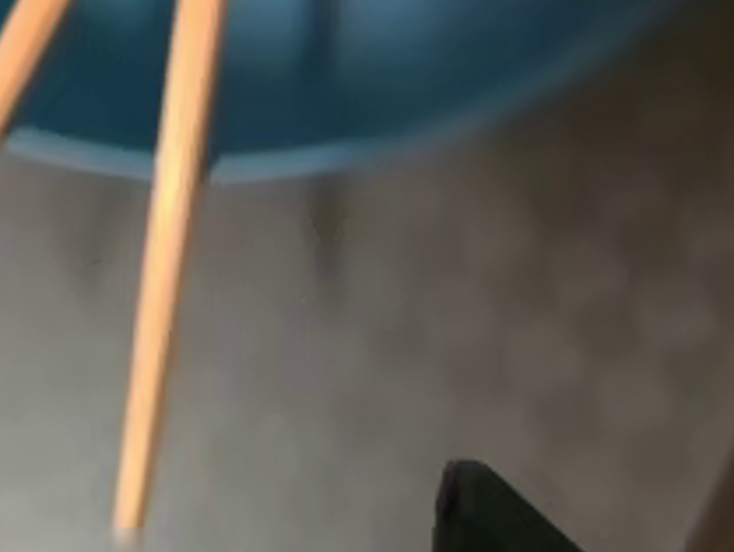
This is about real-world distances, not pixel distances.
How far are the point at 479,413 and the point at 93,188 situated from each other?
0.086m

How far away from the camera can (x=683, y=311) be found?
227 mm

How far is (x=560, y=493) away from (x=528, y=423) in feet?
0.047

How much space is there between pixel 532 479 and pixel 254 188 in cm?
7.6

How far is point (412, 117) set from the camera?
6.88 inches

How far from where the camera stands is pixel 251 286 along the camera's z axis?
22.5 centimetres

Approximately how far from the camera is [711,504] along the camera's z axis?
9.08 inches

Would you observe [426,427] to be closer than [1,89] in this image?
No

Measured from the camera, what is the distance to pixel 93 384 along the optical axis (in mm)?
227

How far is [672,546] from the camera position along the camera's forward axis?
0.759 ft

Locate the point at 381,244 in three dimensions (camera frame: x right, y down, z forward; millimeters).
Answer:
(2, -6, 224)

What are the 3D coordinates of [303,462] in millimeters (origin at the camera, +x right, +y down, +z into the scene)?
(-13, 36, 229)

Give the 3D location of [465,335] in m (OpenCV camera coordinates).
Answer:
(0.017, 0.011, 0.227)

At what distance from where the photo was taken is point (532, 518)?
8.7cm

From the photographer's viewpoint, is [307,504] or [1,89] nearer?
[1,89]

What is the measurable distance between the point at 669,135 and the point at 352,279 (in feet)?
0.211

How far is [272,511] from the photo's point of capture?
230mm

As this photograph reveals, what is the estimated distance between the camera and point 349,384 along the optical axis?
0.227m

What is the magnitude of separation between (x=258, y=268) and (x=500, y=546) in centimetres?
14.7

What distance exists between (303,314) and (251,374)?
1.6cm
